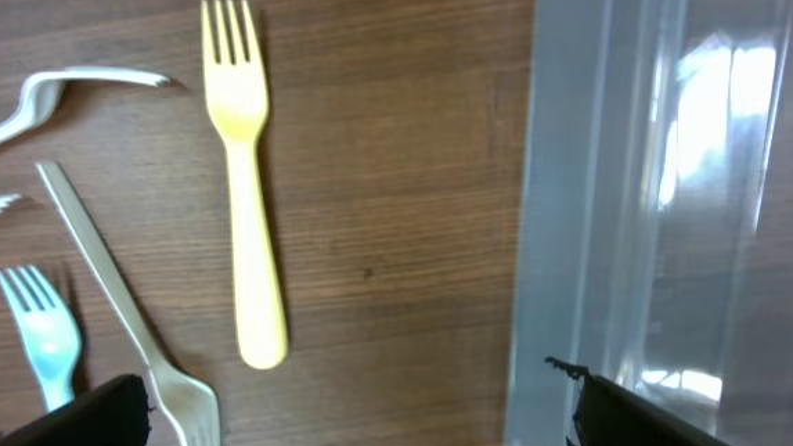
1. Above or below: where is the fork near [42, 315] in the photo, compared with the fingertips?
above
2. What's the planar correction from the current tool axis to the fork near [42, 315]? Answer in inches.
5.9 in to the left, then 2.0 in down
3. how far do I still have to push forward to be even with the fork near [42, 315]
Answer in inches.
3.9 in
